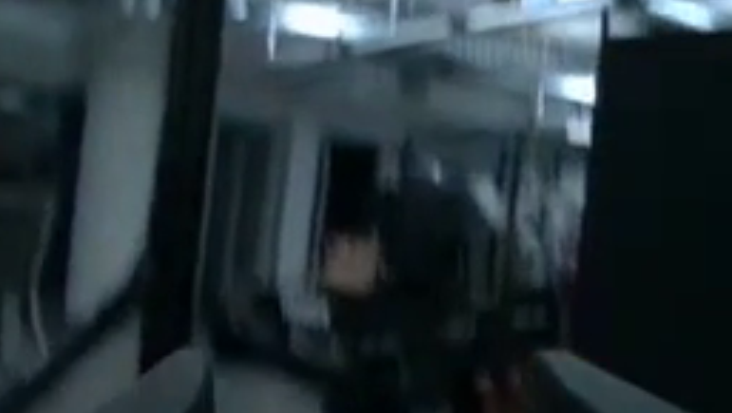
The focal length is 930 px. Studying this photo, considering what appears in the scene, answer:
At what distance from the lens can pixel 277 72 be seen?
4.23m

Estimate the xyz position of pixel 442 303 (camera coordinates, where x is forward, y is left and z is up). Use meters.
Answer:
(0.903, -0.073, -0.095)

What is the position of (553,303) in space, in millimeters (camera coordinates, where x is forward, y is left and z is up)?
(851, -169, -89)

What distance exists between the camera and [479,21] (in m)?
4.14

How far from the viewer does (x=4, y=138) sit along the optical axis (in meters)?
3.95

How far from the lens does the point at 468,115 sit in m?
4.42

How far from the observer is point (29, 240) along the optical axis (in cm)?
335.5

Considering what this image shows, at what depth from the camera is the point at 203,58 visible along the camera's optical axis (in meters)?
0.80

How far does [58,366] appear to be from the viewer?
76.2 cm

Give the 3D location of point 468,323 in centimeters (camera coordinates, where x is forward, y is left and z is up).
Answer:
(85.7, -9.3, -10.8)

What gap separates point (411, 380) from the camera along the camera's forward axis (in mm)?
882

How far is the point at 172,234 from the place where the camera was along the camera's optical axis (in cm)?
79.3
